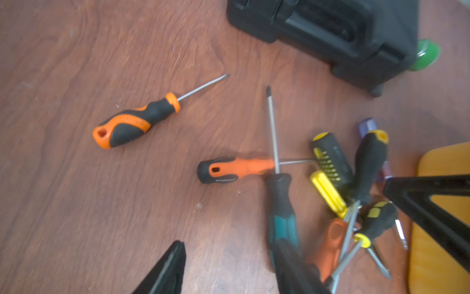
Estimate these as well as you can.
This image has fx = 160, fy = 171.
narrower than 4 cm, the orange screwdriver seen at column 222, row 169? True or false?
Answer:
true
Estimate how far from the lens the orange screwdriver seen at column 222, row 169 is.
Answer:
16.0 cm
What's the range from the camera to the moulded black tool case seen at column 361, row 35?
Answer:
19.5 cm
How much length does the orange screwdriver seen at column 222, row 169 have?
Answer:
8.6 cm
